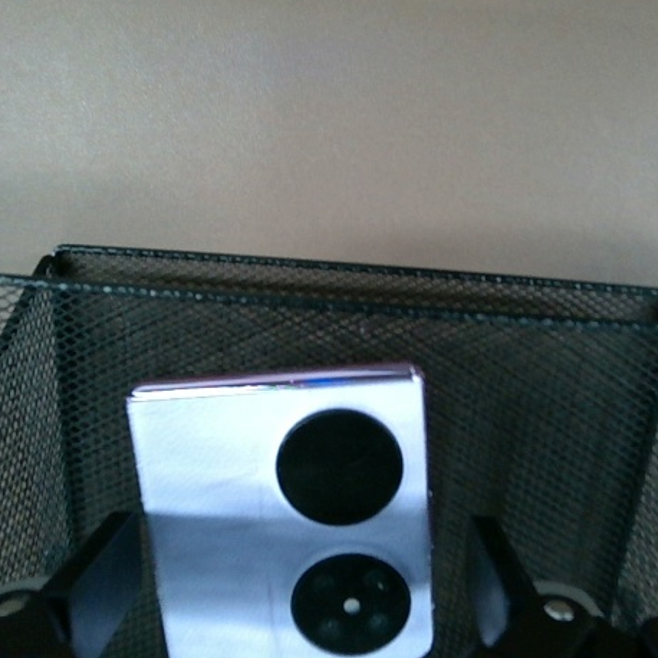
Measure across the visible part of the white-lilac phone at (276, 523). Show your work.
Real size ≈ 7.2 cm
Edges: (148, 534), (429, 511)
Apparent size = √((429 − 148)² + (534 − 511)²) = 282 px
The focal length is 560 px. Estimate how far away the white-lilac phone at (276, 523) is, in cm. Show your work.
Depth = focal length × real size ÷ apparent size = 560 × 7.2 ÷ 282 = 14.3 cm
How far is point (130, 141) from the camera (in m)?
0.203
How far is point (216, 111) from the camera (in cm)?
20.0
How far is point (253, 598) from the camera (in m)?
0.147
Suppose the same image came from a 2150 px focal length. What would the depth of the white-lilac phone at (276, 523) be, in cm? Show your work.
Depth = focal length × real size ÷ apparent size = 2150 × 7.2 ÷ 282 = 54.9 cm
